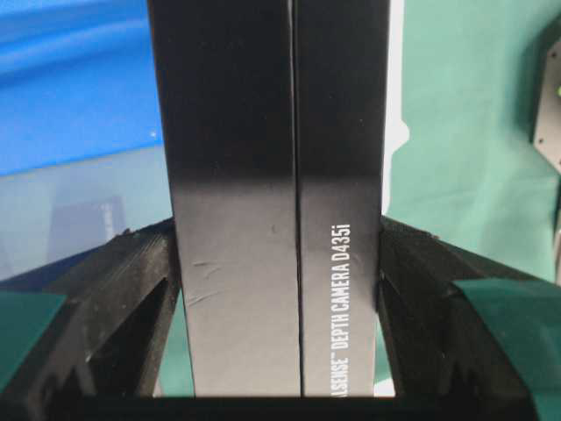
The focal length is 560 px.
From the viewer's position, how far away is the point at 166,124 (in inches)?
4.89

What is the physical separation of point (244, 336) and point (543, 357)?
0.078 meters

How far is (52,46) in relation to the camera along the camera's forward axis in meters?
0.356

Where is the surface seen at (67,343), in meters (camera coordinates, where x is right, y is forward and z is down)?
(-0.034, 0.093, 0.023)

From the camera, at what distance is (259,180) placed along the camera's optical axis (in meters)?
0.131

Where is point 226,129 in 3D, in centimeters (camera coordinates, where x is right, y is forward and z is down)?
(-1.0, 12.6, -1.7)

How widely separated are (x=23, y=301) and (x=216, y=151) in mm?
52

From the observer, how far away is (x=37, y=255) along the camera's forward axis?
17.24 inches

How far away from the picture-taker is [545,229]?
60.7cm

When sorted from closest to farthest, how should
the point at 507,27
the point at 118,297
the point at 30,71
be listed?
the point at 118,297 < the point at 30,71 < the point at 507,27

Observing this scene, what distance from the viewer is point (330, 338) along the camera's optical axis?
0.149 metres

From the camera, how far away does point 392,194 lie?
1.742 ft

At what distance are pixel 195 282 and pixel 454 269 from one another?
0.063 metres

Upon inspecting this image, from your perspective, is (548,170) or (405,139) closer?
(405,139)

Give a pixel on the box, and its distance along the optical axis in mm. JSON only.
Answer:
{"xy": [273, 175], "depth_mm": 131}

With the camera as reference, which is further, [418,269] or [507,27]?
[507,27]

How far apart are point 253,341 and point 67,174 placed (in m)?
0.308

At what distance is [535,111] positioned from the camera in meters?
0.530
